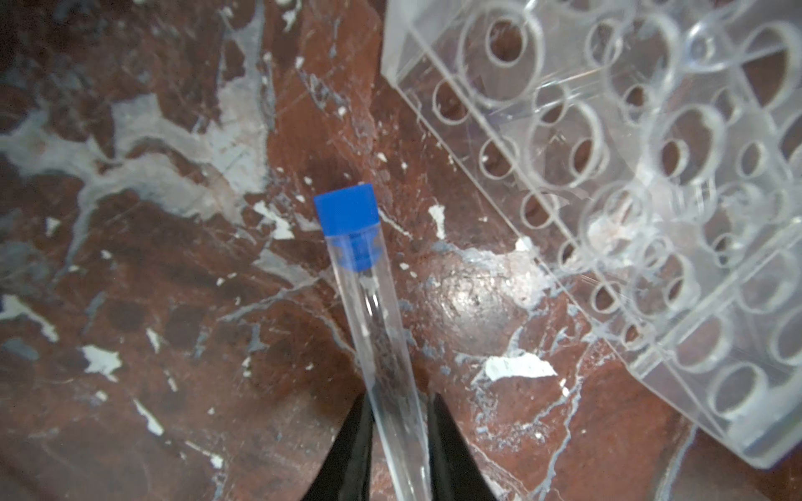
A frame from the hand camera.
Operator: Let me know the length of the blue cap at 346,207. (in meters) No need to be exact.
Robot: roughly 0.02 m
